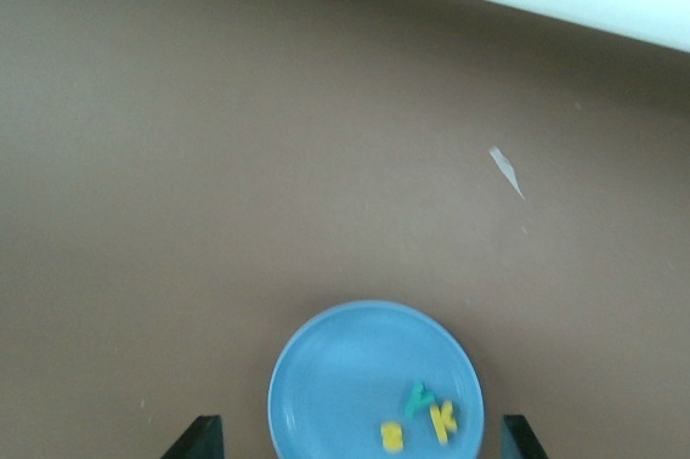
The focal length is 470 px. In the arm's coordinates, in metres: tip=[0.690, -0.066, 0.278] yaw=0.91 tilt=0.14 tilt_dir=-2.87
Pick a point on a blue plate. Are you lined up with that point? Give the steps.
Blue plate: pixel (341, 412)
Where the gripper would land: (415, 314)
Gap right in the picture ≈ -0.072 m
Gap up in the picture ≈ -0.094 m
Picture right, in the arm's axes = (cos(yaw), sin(yaw)) = (cos(0.91), sin(0.91)) = (0.614, 0.790)
Picture up, in the arm's axes = (-sin(yaw), cos(yaw)) = (-0.790, 0.614)
Move = gap right × picture right + gap up × picture up = -0.072 × (0.614, 0.790) + (-0.094) × (-0.790, 0.614) = (0.030, -0.115) m
Goal = tip + move = (0.690, -0.066) + (0.030, -0.115) = (0.720, -0.181) m
Distance to move = √(0.030² + (-0.115)²) = 0.119 m
Lined up (within 0.02 m)? 0.119 ≥ 0.02, so no
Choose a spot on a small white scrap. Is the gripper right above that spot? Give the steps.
Small white scrap: pixel (507, 171)
Where the gripper would land: (415, 314)
Gap right in the picture ≈ 0.088 m
Gap up in the picture ≈ 0.129 m
Picture right, in the arm's axes = (cos(yaw), sin(yaw)) = (cos(0.91), sin(0.91)) = (0.614, 0.790)
Picture up, in the arm's axes = (-sin(yaw), cos(yaw)) = (-0.790, 0.614)
Move = gap right × picture right + gap up × picture up = 0.088 × (0.614, 0.790) + 0.129 × (-0.790, 0.614) = (-0.048, 0.149) m
Goal = tip + move = (0.690, -0.066) + (-0.048, 0.149) = (0.642, 0.083) m
Distance to move = √((-0.048)² + 0.149²) = 0.157 m
Lined up (within 0.02 m)? 0.157 ≥ 0.02, so no
